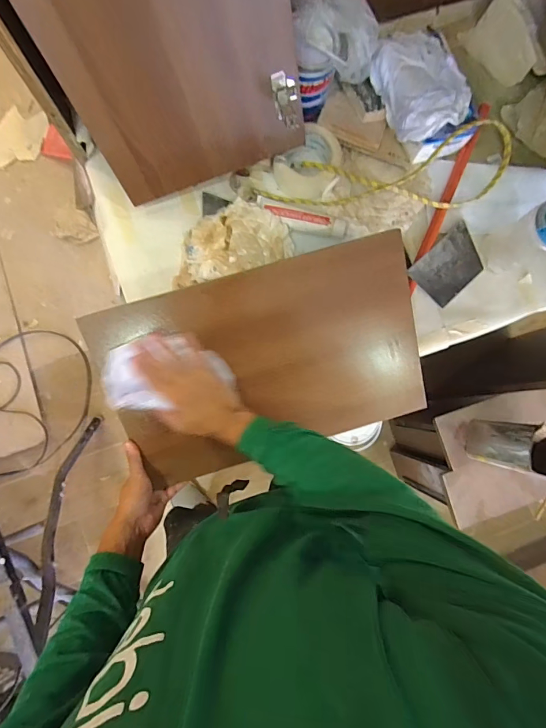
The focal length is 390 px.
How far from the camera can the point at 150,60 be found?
1.594 ft

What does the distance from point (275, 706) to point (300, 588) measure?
9.4cm

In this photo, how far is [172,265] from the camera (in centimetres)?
68.0

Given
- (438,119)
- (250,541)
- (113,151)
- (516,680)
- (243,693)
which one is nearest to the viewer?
(516,680)

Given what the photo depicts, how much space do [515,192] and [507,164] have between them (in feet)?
0.161

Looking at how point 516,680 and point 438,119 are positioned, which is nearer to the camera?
point 516,680

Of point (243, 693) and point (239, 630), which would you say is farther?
point (239, 630)

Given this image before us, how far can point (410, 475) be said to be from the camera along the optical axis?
1429 mm

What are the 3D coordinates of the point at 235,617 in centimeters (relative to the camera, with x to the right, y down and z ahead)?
(-2.9, 19.6, 30.3)

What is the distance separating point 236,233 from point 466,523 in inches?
37.18

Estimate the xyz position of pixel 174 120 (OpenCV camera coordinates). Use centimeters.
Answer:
(-13.8, -34.0, 54.8)

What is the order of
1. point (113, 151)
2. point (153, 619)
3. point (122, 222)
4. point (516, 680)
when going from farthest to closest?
point (122, 222) → point (113, 151) → point (153, 619) → point (516, 680)

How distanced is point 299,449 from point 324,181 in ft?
1.463

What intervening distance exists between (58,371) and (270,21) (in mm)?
1324

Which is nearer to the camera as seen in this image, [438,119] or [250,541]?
[250,541]

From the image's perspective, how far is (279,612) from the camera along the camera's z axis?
0.949 ft

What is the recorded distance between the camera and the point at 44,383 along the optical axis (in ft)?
4.651

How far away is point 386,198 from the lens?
2.210 feet

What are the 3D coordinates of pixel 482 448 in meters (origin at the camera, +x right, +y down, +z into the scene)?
(0.558, 0.225, 1.045)

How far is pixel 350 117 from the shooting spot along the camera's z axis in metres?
0.667

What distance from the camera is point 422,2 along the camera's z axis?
68.7cm

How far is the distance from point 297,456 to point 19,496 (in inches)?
50.77

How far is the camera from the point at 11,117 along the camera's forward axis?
1.381 metres
